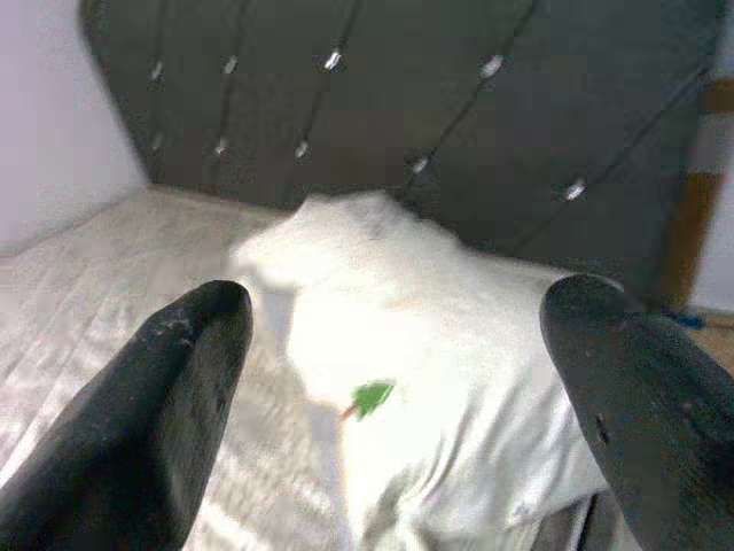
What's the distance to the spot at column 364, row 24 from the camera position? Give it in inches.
29.5 in
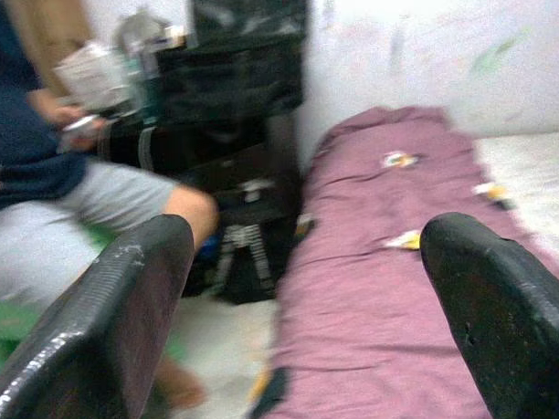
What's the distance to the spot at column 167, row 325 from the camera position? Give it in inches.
3.4 in
